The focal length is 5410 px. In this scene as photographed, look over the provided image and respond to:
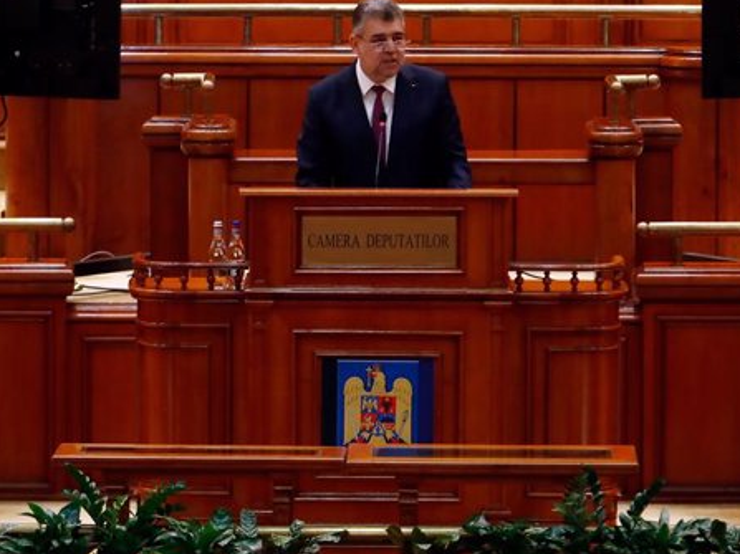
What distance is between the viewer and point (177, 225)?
1726 cm

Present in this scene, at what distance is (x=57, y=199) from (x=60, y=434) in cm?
307

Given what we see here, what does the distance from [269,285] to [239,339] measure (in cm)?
25

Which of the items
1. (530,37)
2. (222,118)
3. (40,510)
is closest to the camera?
(40,510)

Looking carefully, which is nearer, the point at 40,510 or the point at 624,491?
the point at 40,510

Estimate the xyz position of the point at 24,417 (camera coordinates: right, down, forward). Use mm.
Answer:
(-945, 384, 14764)

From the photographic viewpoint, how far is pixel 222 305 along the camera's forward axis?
46.0 ft

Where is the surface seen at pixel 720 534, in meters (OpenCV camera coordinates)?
(0.73, 0.54, 11.21)

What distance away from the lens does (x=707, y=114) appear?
58.9 feet

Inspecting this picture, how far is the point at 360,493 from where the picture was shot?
1396cm

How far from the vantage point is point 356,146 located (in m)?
14.6

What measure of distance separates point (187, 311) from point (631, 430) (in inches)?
55.2

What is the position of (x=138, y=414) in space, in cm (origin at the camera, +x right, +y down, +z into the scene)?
(-61, 36, 1426)

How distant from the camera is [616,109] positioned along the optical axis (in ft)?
53.8

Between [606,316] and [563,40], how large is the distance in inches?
306

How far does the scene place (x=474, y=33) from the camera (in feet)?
71.6

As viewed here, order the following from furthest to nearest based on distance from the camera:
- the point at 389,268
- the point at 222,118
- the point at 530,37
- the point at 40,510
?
the point at 530,37
the point at 222,118
the point at 389,268
the point at 40,510

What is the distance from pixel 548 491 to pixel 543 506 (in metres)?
0.04

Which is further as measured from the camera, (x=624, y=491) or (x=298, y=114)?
(x=298, y=114)

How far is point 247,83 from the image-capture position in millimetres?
17966

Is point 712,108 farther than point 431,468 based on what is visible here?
Yes

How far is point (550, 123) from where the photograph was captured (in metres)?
18.2

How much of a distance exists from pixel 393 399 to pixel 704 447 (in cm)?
121
